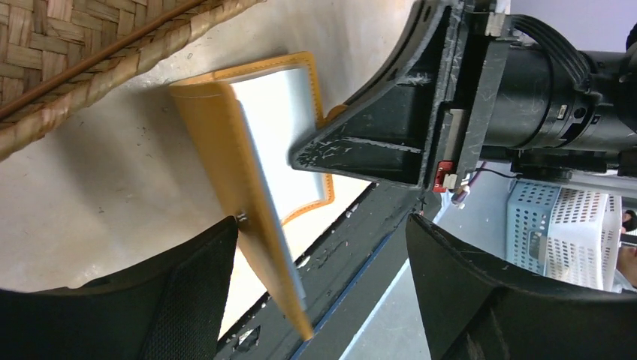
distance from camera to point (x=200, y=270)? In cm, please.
10cm from the camera.
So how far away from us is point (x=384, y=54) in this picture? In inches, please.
Close to 11in.
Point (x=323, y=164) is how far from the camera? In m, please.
Roughly 0.20m from the viewpoint.
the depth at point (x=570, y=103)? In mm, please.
It's 168mm away.
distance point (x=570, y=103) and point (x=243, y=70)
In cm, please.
I get 17cm.
